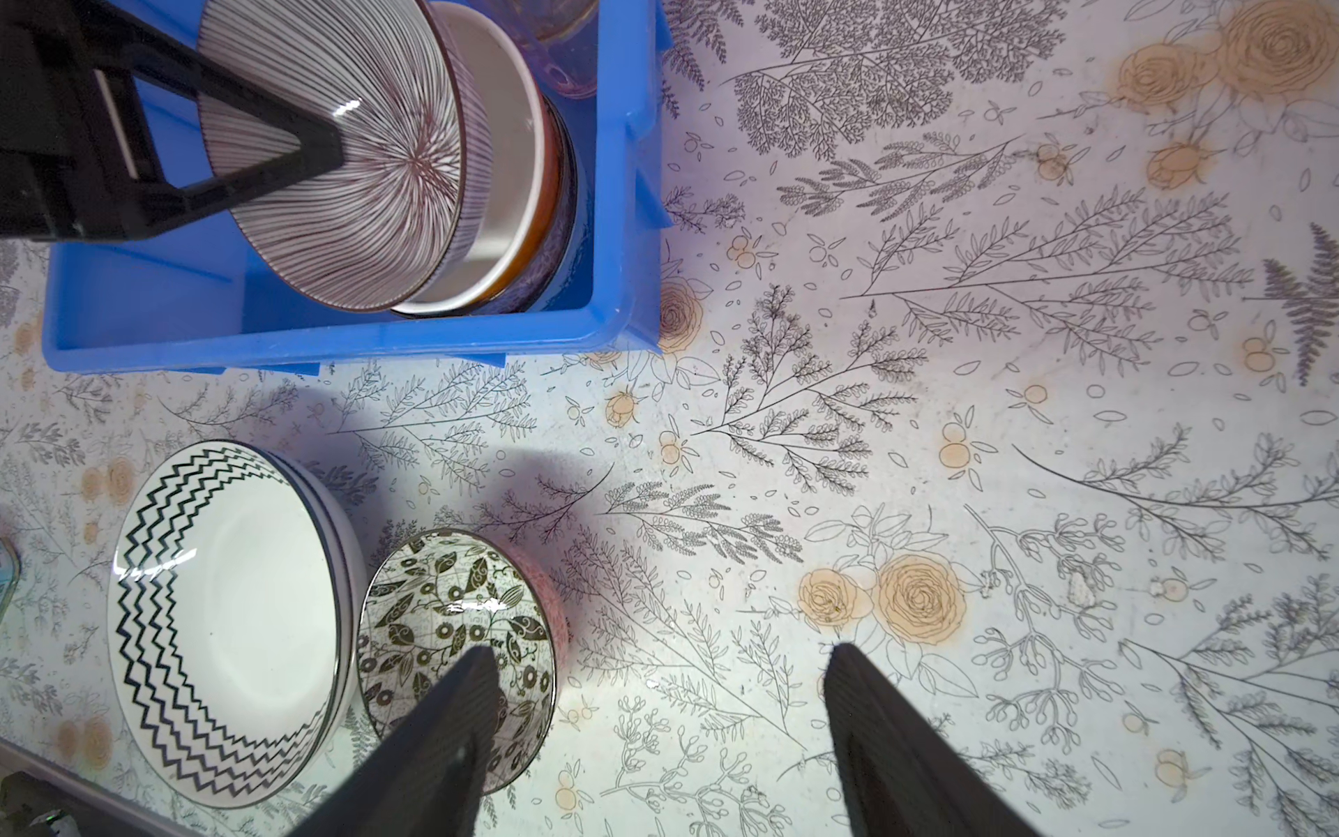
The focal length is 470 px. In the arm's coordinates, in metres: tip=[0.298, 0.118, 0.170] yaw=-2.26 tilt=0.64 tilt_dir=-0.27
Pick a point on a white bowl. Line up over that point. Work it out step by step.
White bowl: at (499, 159)
Spot straight below the gripper: (745, 544)
Offset right in the image ≈ -0.078 m
Offset up in the image ≈ 0.150 m
Image right, in the arm's axes = (cos(yaw), sin(yaw)) = (cos(-2.26), sin(-2.26)) = (-0.636, -0.772)
Image up, in the arm's axes = (-sin(yaw), cos(yaw)) = (0.772, -0.636)
Move = offset right × image right + offset up × image up = -0.078 × (-0.636, -0.772) + 0.150 × (0.772, -0.636) = (0.165, -0.035) m
New position = tip + move = (0.298, 0.118) + (0.165, -0.035) = (0.463, 0.083) m
Length of the move = √(0.165² + (-0.035)²) = 0.169 m
Lined up before the move (within 0.02 m)? 0.169 ≥ 0.02, so no
